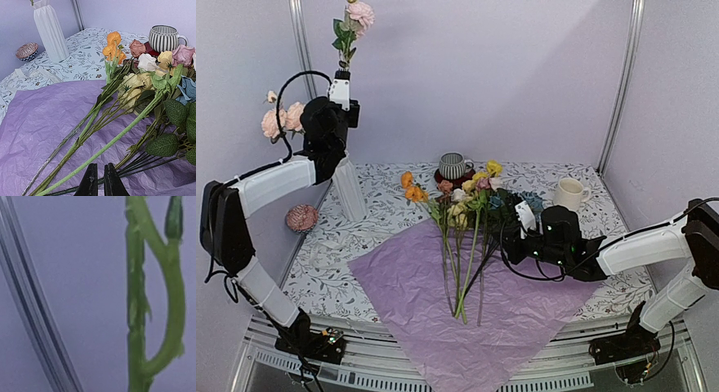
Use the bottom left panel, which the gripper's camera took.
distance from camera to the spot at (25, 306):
46.4 centimeters
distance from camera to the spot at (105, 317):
44.6 centimeters
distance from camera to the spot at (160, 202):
36.5 centimeters
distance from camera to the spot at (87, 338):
47.0 centimeters
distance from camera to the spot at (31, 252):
45.5 centimeters
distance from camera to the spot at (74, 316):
46.5 centimeters
